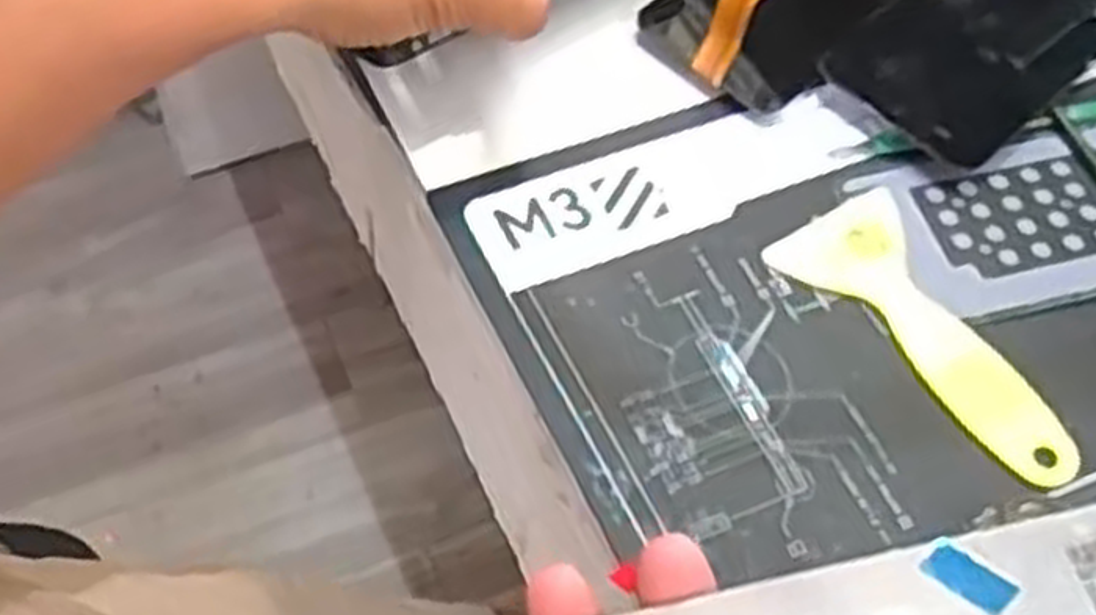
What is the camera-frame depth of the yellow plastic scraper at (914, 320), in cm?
41.3
